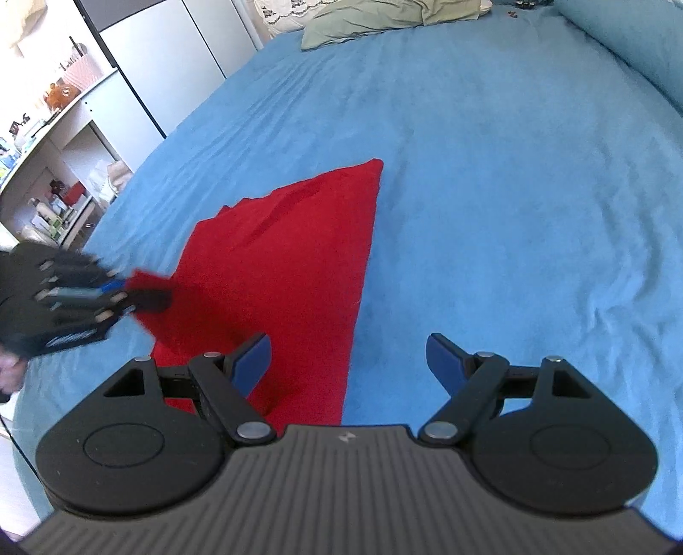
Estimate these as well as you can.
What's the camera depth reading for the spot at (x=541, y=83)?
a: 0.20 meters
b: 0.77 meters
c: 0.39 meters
c
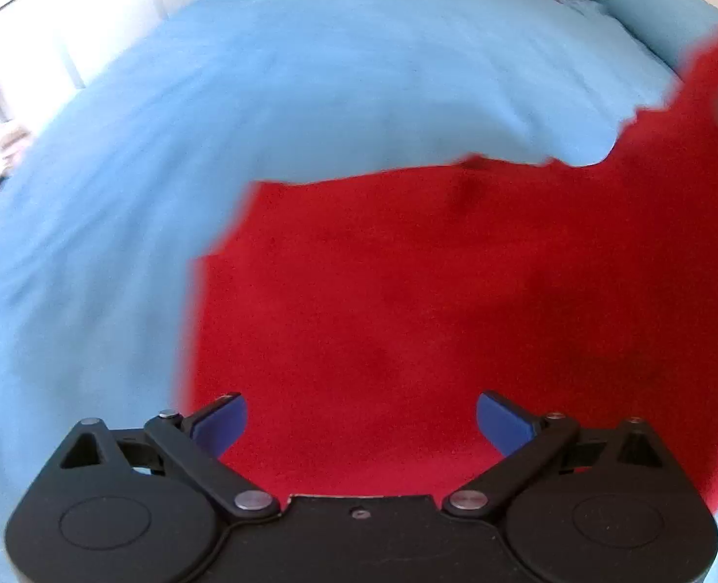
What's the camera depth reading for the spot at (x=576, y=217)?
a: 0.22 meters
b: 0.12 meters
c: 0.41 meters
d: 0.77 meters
a
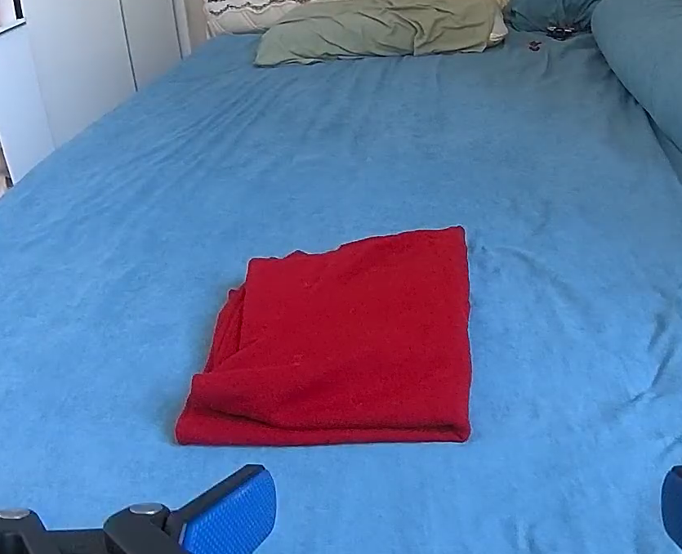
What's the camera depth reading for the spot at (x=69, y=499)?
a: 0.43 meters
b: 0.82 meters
a
